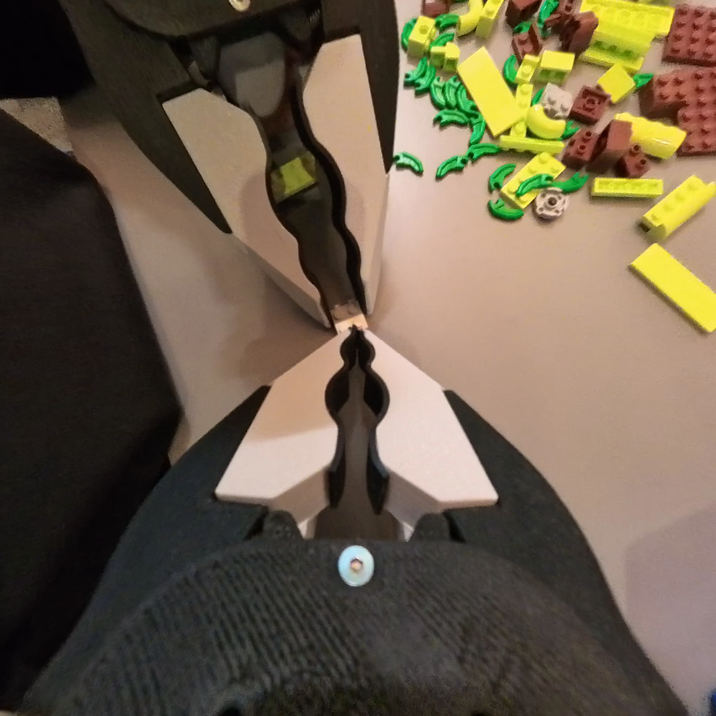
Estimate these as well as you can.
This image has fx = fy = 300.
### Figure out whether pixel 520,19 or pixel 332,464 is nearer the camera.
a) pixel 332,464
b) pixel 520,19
a)

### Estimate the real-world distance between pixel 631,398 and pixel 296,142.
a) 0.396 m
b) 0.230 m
b)

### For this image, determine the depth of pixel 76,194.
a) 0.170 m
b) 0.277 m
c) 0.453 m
a)

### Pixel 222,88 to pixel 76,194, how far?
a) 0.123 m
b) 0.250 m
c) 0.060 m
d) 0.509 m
a)

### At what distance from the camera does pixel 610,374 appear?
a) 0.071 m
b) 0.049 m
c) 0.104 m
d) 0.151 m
d)

